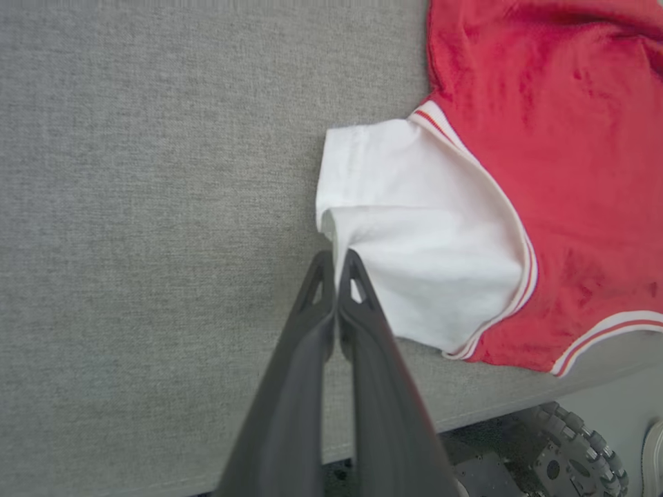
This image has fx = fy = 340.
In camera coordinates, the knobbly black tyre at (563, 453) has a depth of 0.454 metres.
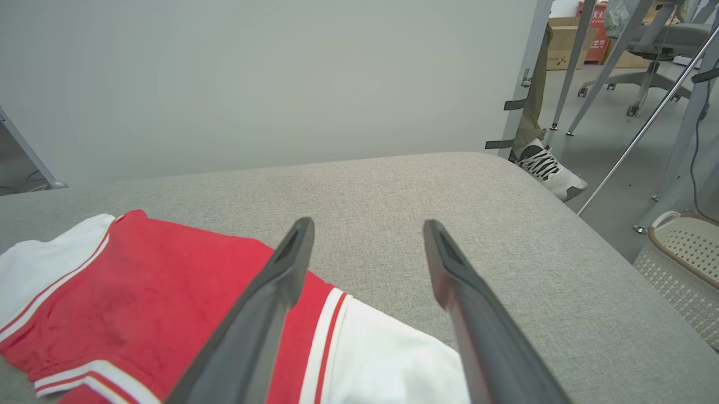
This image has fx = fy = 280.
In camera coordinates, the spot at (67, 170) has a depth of 0.695 metres.
